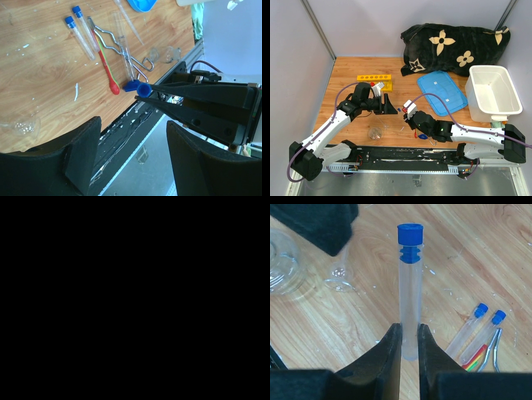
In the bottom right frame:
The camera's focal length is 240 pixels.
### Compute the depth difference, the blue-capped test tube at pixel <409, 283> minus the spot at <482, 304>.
-0.162 meters.

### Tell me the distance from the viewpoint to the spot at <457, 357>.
0.286 meters.

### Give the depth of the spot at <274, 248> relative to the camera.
0.258 meters.

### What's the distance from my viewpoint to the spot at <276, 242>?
0.267 meters.

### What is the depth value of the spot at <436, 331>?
0.294 meters.

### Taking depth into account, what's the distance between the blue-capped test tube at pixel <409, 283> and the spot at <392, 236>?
0.212 meters.

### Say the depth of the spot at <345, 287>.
0.306 meters.

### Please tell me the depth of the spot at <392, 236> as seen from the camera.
0.325 meters.

